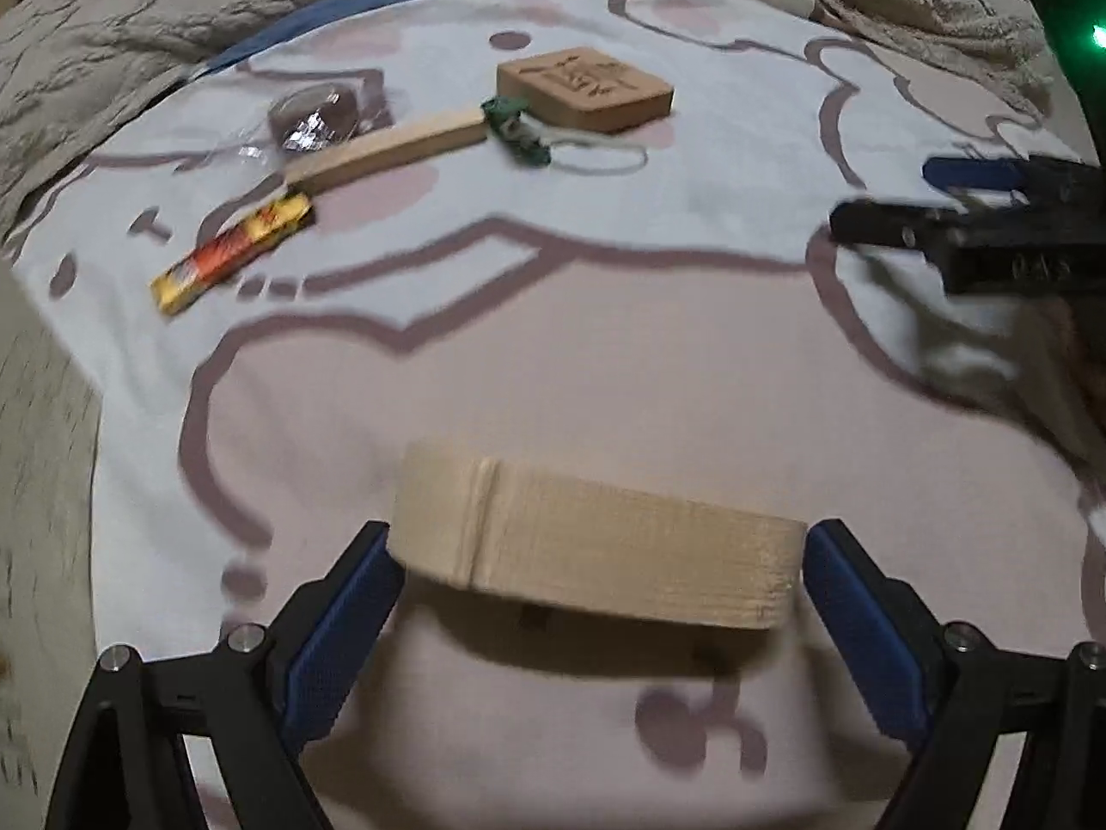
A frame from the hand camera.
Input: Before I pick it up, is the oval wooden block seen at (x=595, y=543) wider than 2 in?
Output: nope
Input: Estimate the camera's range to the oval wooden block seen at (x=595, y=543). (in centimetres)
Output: Roughly 9.5 cm.
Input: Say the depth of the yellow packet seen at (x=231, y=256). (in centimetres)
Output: Its depth is about 17.2 cm.
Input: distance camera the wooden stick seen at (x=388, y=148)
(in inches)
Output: Its depth is about 8.1 in.
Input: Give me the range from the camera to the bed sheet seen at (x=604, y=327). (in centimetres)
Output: 16.7 cm from the camera.
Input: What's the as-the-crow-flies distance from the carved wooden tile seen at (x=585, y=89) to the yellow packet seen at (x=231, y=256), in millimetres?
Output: They're about 174 mm apart.
